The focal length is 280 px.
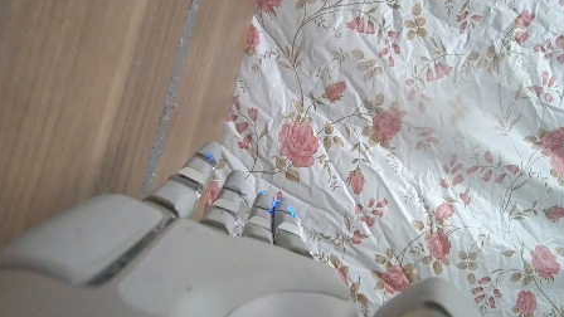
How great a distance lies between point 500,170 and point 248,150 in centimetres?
49.3

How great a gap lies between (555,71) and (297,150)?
525 millimetres

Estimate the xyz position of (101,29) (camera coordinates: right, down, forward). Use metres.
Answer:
(-0.098, -0.064, 0.163)

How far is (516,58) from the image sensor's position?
1.741 feet

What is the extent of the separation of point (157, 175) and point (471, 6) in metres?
0.613

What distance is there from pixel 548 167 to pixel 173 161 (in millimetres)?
690

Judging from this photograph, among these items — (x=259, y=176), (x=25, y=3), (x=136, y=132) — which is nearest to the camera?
(x=25, y=3)

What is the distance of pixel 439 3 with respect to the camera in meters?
0.536

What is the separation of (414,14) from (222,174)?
18.11 inches

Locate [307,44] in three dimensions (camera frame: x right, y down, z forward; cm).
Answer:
(5.0, -19.7, 53.8)

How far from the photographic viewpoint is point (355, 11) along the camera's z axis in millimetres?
536

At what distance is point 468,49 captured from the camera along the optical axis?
0.537m

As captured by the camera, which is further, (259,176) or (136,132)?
(259,176)

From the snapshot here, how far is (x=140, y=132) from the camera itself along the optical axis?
8.91 inches

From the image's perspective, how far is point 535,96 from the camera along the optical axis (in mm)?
533

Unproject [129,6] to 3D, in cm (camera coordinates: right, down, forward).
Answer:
(-9.2, -8.5, 18.1)

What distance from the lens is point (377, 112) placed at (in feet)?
1.758

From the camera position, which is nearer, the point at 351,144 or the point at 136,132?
the point at 136,132

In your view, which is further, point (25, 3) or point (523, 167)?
point (523, 167)

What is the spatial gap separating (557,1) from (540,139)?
246 mm

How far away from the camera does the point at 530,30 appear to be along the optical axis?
527 mm

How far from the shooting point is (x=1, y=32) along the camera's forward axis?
11.3 cm

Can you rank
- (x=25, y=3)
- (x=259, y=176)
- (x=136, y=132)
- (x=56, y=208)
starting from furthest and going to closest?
(x=259, y=176)
(x=136, y=132)
(x=56, y=208)
(x=25, y=3)
